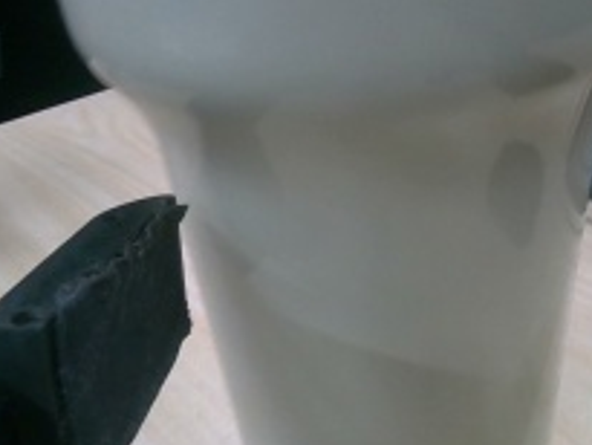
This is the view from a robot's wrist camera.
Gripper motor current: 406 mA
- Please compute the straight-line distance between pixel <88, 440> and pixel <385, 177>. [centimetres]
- 4.6 cm
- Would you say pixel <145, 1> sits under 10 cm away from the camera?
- yes
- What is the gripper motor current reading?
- 406 mA
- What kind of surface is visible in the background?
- A light wood-grain surface
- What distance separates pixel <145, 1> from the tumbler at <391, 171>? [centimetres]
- 3.6 cm
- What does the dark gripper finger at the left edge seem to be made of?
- It seems to be made of black rubber or plastic.
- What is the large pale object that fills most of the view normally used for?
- Holding drinks
